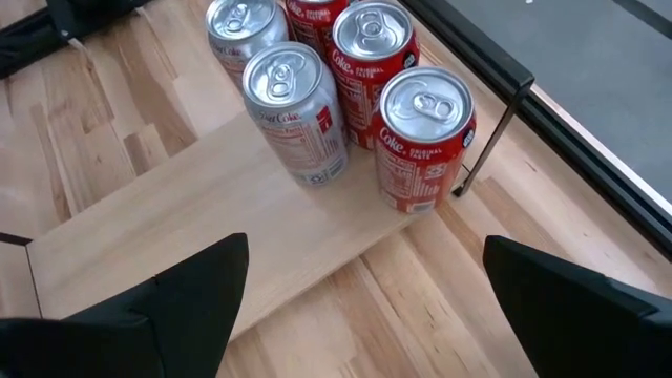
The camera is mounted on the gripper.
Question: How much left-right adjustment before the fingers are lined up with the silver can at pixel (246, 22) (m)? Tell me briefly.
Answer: Looks like 0.082 m to the left.

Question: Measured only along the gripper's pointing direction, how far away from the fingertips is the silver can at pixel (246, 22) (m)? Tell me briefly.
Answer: Around 0.179 m to go.

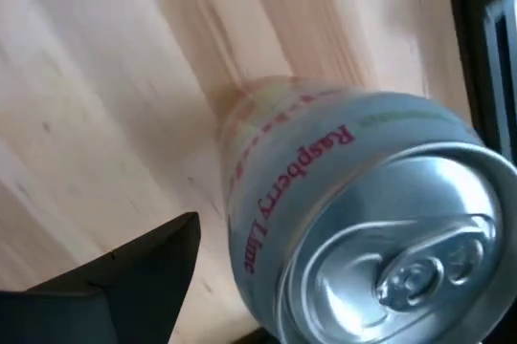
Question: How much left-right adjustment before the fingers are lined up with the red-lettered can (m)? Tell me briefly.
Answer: Looks like 0.007 m to the right.

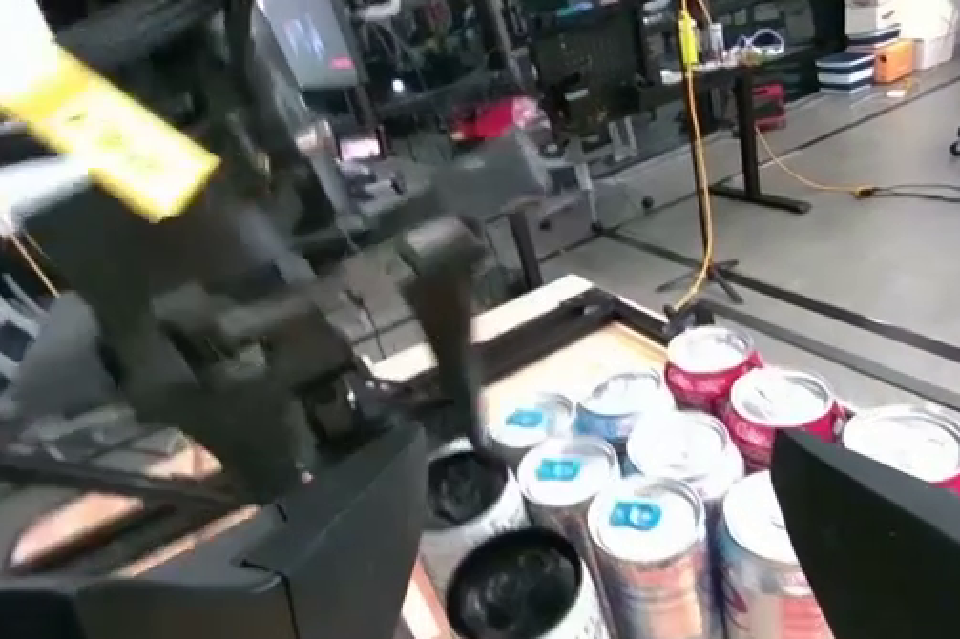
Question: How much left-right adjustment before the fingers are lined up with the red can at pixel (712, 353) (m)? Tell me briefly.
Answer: Looks like 0.088 m to the right.

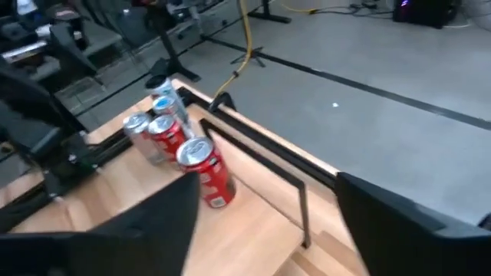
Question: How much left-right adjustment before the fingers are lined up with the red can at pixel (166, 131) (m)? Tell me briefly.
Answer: Looks like 0.180 m to the left.

